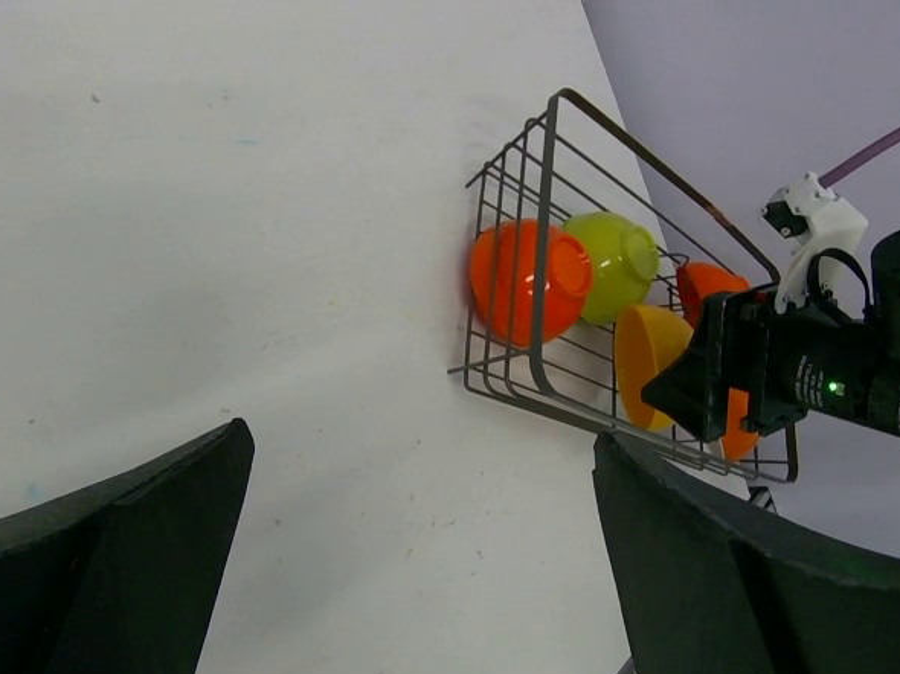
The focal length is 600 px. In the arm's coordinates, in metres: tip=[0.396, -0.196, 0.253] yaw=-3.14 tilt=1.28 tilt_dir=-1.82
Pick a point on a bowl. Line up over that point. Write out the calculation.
Bowl: pixel (621, 247)
Where the gripper would land: (157, 500)
Gap right in the image ≈ 0.329 m
Gap up in the image ≈ 0.240 m
Image right, in the arm's axes = (cos(yaw), sin(yaw)) = (cos(-3.14), sin(-3.14)) = (-1.000, -0.002)
Image up, in the arm's axes = (-sin(yaw), cos(yaw)) = (0.002, -1.000)
Move = gap right × image right + gap up × image up = 0.329 × (-1.000, -0.002) + 0.240 × (0.002, -1.000) = (-0.329, -0.241) m
Goal = tip + move = (0.396, -0.196) + (-0.329, -0.241) = (0.067, -0.437) m
Distance to move = √((-0.329)² + (-0.241)²) = 0.408 m
Lined up before the move (within 0.02 m)? 0.408 ≥ 0.02, so no
